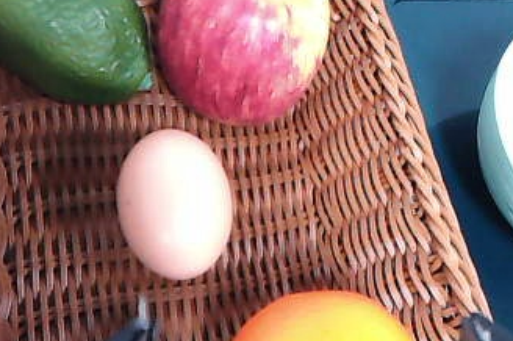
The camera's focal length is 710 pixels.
**Question:** Grasp planning: width of the egg at (175, 199) (centimetres)? Number only.
**Answer:** 4.3

**Question:** Work out how far the egg at (175, 199) is from the camera's viewpoint. Use centimetres. Number only.
**Answer:** 26.2

